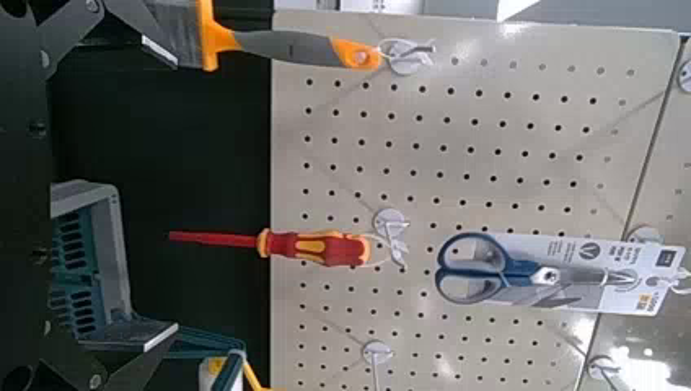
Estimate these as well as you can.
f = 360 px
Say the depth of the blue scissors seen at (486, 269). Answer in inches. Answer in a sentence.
The range from the camera to the blue scissors seen at (486, 269) is 12.2 inches.
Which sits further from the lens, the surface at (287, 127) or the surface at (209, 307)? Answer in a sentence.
Ranking the surface at (209, 307) and the surface at (287, 127) by depth, the farther comes out as the surface at (209, 307).
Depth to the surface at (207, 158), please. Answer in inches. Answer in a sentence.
The surface at (207, 158) lies at roughly 15.9 inches from the camera.
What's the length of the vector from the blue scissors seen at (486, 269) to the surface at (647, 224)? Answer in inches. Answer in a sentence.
The real-world distance between the blue scissors seen at (486, 269) and the surface at (647, 224) is approximately 8.9 inches.
